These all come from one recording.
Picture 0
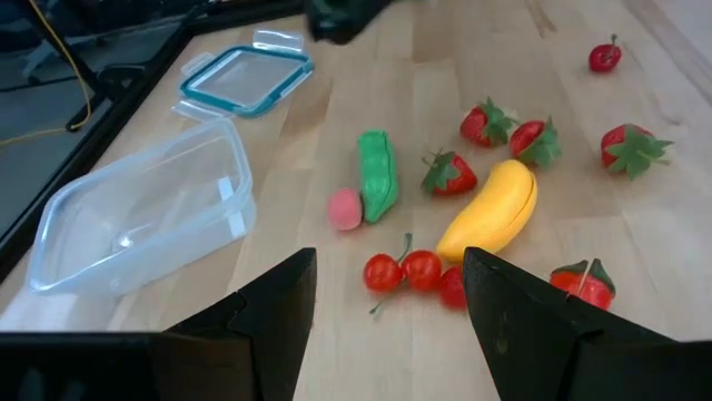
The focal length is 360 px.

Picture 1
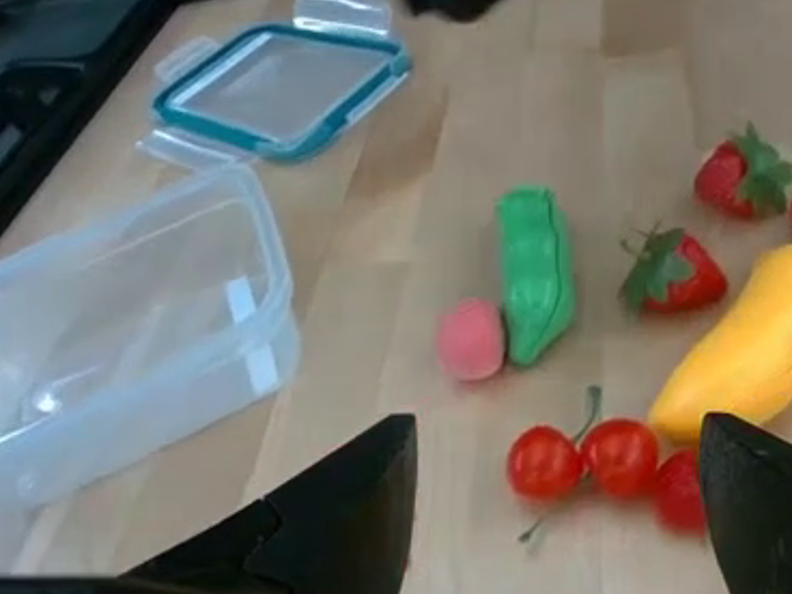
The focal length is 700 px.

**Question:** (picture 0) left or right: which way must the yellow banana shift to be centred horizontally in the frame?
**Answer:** Left

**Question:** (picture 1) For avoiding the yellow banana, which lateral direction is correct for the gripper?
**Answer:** Left

